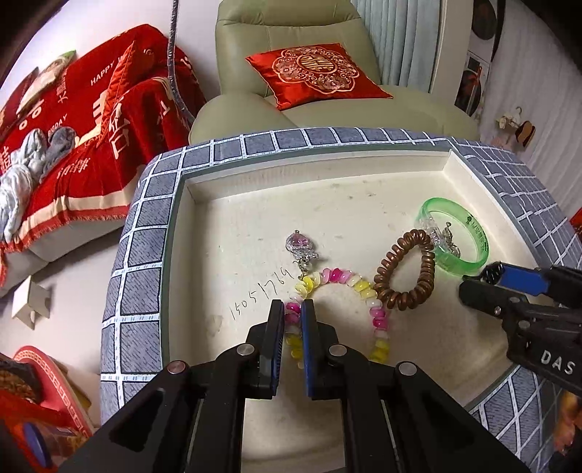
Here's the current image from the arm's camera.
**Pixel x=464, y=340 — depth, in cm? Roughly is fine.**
About 11 cm

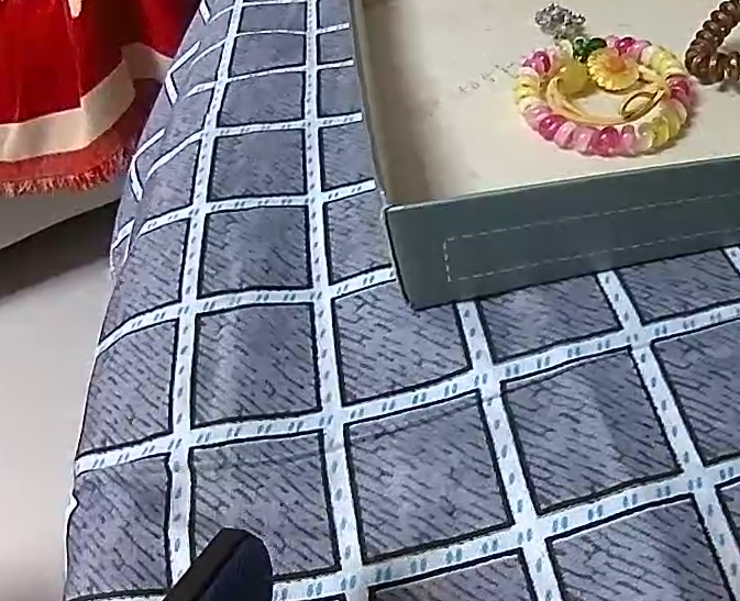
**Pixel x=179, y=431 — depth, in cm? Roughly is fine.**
About 17 cm

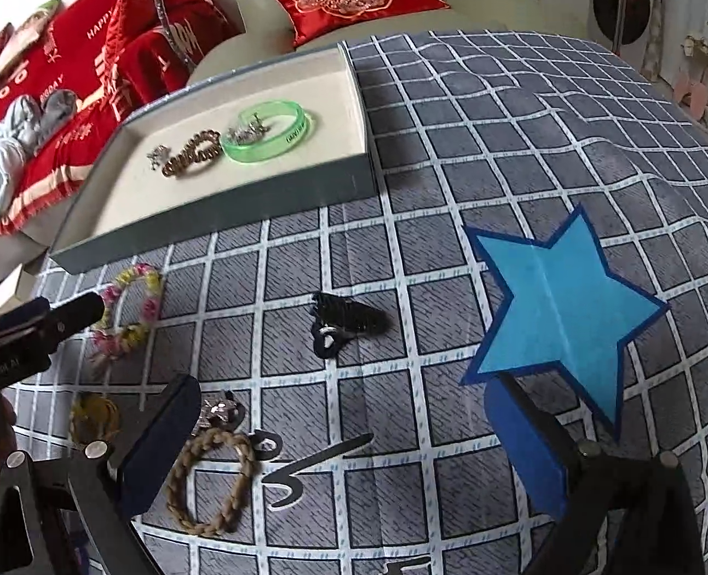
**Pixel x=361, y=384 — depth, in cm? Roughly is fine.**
About 15 cm

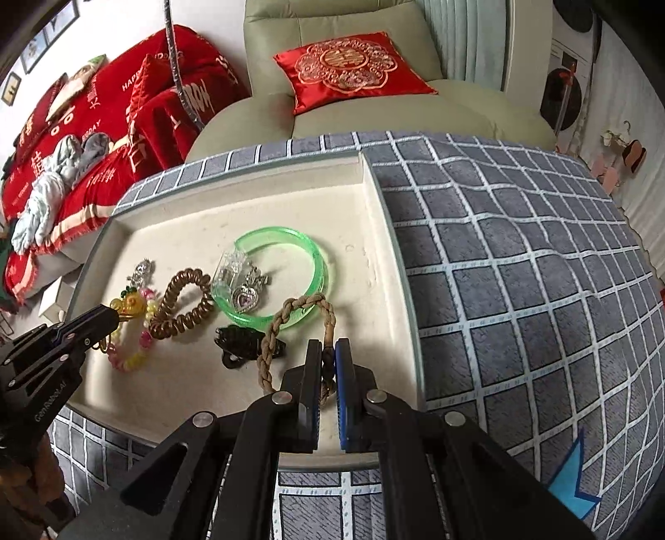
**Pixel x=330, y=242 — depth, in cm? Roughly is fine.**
About 18 cm

